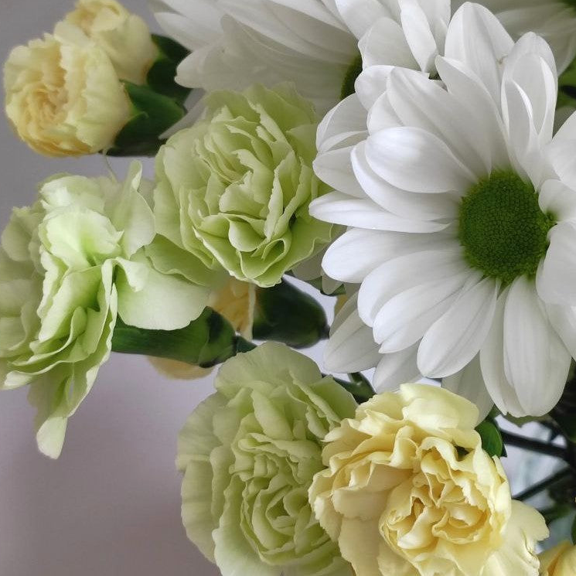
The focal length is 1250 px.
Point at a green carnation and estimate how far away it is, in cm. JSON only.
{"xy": [73, 294], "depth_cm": 22.2}
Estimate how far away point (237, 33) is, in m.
0.236
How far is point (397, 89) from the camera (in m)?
0.204
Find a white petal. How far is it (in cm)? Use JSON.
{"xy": [532, 350], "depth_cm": 20.7}
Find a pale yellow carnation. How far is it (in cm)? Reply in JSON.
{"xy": [64, 97], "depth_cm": 26.3}
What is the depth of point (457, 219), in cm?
22.6
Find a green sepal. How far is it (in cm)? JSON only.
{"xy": [182, 341], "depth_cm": 24.5}
